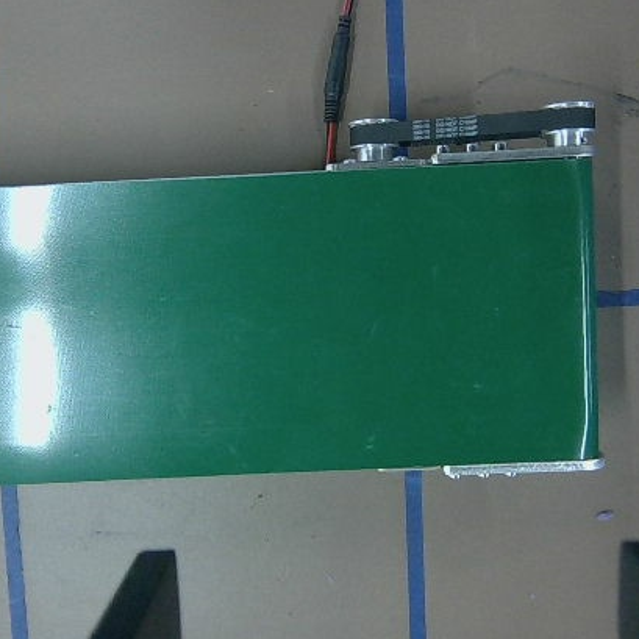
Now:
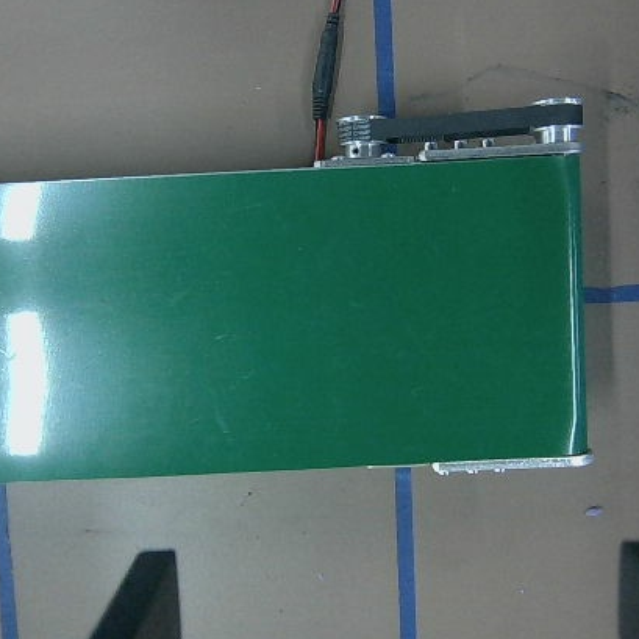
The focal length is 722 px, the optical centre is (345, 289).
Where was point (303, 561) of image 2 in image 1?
[313, 564]
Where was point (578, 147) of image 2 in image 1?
[591, 151]
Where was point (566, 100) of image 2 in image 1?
[578, 104]
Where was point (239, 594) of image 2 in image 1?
[249, 596]
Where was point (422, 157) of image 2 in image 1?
[434, 160]
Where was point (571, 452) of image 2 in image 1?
[582, 456]
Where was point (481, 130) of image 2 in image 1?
[493, 133]
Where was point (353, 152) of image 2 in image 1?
[365, 155]
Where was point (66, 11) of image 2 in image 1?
[79, 14]
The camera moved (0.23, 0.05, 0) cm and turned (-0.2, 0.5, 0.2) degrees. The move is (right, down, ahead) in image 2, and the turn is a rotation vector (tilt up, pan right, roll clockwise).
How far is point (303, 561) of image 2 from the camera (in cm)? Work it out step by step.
In image 1: (313, 564)
Lens distortion: small
With the camera's turn undone = (313, 564) rotated by (0.2, -0.5, -0.2) degrees = (308, 561)
Disparity in x = 308 − 303 = 5 px, too small to triangulate
Depth by eye ≈ 43.7 cm
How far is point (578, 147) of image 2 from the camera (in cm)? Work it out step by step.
In image 1: (591, 151)
Lens distortion: small
With the camera's turn undone = (591, 151) rotated by (0.2, -0.5, -0.2) degrees = (584, 148)
Disparity in x = 584 − 578 = 6 px, too small to triangulate
Depth by eye ≈ 35.6 cm
